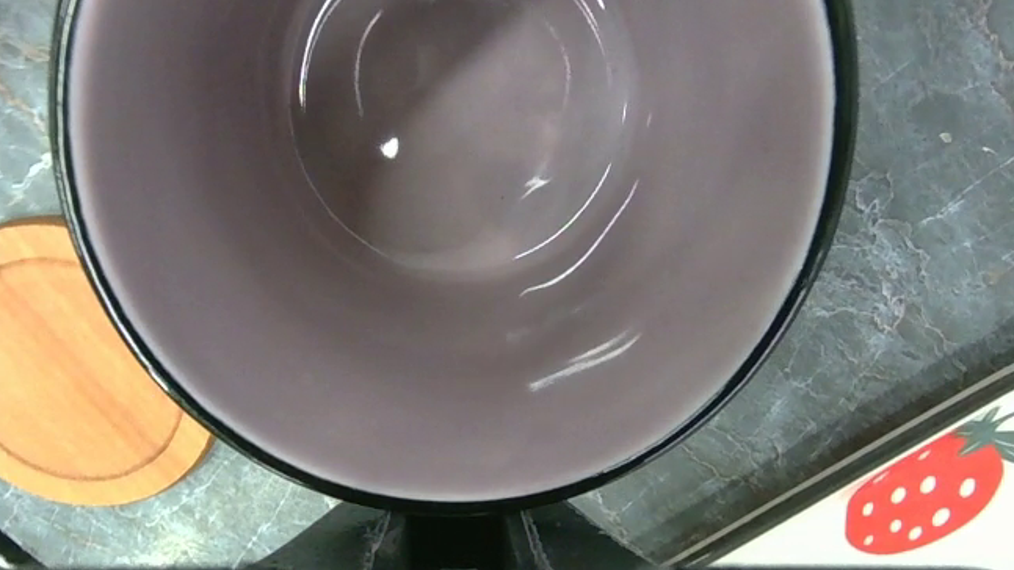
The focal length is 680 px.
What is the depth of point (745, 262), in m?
0.09
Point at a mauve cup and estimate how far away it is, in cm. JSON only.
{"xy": [442, 357], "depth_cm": 10.8}
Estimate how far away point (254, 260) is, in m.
0.10
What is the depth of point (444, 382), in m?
0.10
